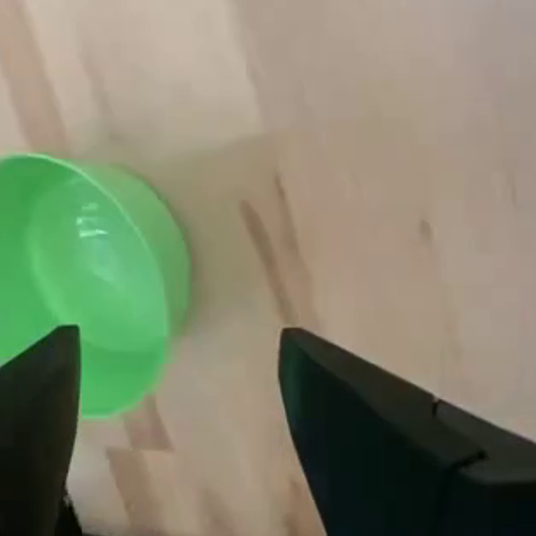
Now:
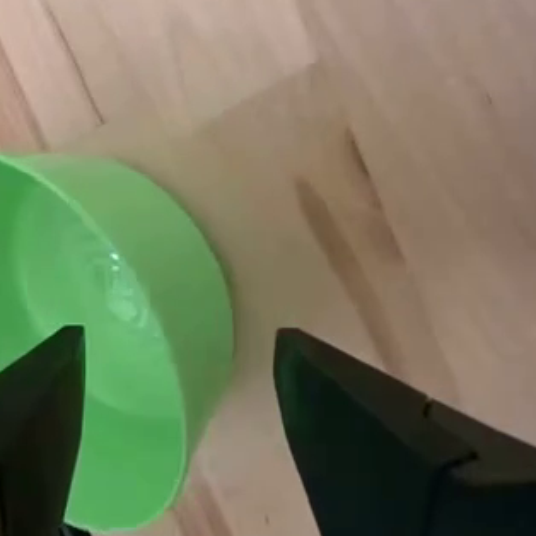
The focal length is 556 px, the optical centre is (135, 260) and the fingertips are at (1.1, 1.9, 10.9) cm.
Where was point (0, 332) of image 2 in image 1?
[16, 291]
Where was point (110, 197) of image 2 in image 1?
[128, 194]
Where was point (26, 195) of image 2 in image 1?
[59, 185]
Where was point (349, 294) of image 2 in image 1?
[269, 281]
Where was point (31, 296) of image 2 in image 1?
[39, 266]
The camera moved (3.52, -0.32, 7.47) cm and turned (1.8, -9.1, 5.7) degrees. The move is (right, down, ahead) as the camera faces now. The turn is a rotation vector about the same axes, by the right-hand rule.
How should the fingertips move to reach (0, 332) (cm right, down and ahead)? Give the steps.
Same point in image 1: (16, 291)
Lens distortion: small
Without the rotation = (16, 291) rotated by (-1.8, 9.1, -5.7) degrees = (110, 315)
Parallax in x = 110 - 0 = 110 px
Pixels from centre = 110 - 135 = -25 px
Depth = (focal length * move right - pixels from centre * move ahead) / parallax = (556 * 3.52 - (-25) * 7.47) / 110 = (1957.12 - (-186.75)) / 110 = 2143.87 / 110 = 19.5 cm
Right of the camera = (x - centre x) * depth / focal length = (0 - 135) * 19.5 / 556 = -4.7 cm
Down from the camera = (y - centre y) * depth / focal length = (332 - 260) * 19.5 / 556 = 2.5 cm
From the fingertips = (right, down, depth) - fingertips = (-4.7, 2.5, 19.5) - (1.1, 1.9, 10.9) = (-5.8, 0.6, 8.6) cm
Between the fingers? no
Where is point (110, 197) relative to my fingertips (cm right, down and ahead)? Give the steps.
Same point in image 1: (128, 194)
Lens distortion: small
Without the rotation = (128, 194) rotated by (-1.8, 9.1, -5.7) degrees = (211, 208)
Parallax in x = 211 - 110 = 101 px
Pixels from centre = 211 - 135 = 76 px
Depth = (focal length * move right - pixels from centre * move ahead) / parallax = (556 * 3.52 - 76 * 7.47) / 101 = (1957.12 - 567.72) / 101 = 1389.4 / 101 = 13.8 cm
Right of the camera = (x - centre x) * depth / focal length = (110 - 135) * 13.8 / 556 = -0.6 cm
Down from the camera = (y - centre y) * depth / focal length = (197 - 260) * 13.8 / 556 = -1.6 cm
From the fingertips = (right, down, depth) - fingertips = (-0.6, -1.6, 13.8) - (1.1, 1.9, 10.9) = (-1.7, -3.5, 2.9) cm
Between the fingers? no
